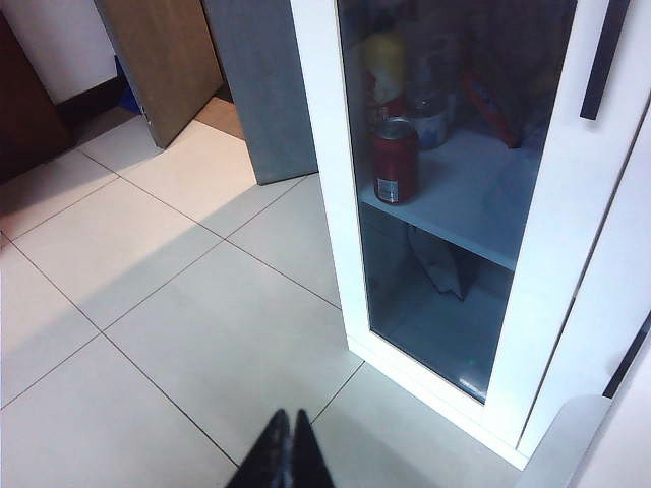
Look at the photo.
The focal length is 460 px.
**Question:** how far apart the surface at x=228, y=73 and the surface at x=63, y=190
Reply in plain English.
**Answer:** Between the surface at x=228, y=73 and the surface at x=63, y=190, the distance is 0.85 m.

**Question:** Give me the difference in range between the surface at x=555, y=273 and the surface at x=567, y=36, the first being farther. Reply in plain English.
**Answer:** The difference in camera distance, the surface at x=555, y=273 minus the surface at x=567, y=36, is 0.16 m.

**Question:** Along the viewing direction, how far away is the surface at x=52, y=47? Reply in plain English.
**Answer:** The depth of the surface at x=52, y=47 is 1.82 m.

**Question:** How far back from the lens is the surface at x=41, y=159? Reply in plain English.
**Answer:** Measured from the camera, the surface at x=41, y=159 is 1.88 m away.

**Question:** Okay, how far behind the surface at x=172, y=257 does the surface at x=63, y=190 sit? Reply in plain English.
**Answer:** The camera's distance to the surface at x=63, y=190 is greater than its distance to the surface at x=172, y=257 by 0.33 m.

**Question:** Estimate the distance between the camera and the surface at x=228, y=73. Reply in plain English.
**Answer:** The estimated depth of the surface at x=228, y=73 from the camera is 1.32 m.

